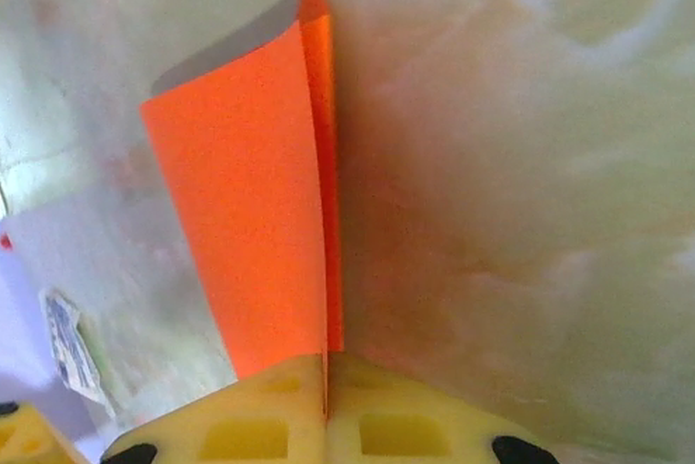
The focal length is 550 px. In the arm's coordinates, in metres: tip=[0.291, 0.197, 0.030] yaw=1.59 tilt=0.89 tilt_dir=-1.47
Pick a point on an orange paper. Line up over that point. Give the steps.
Orange paper: pixel (243, 134)
Going straight down, the gripper lands at: (398, 330)
Error right in the picture ~ -0.039 m
Error up in the picture ~ 0.028 m
Picture right, in the arm's axes = (cos(yaw), sin(yaw)) = (cos(1.59), sin(1.59)) = (-0.019, 1.000)
Picture up, in the arm's axes = (-sin(yaw), cos(yaw)) = (-1.000, -0.019)
Move = error right * picture right + error up * picture up = -0.039 * (-0.019, 1.000) + 0.028 * (-1.000, -0.019) = (-0.027, -0.040) m
New position = tip + move = (0.291, 0.197) + (-0.027, -0.040) = (0.264, 0.157) m
Length of the move = sqrt((-0.027)**2 + (-0.040)**2) = 0.048 m
Lined up to begin with (within 0.02 m)? 0.048 >= 0.02, so no
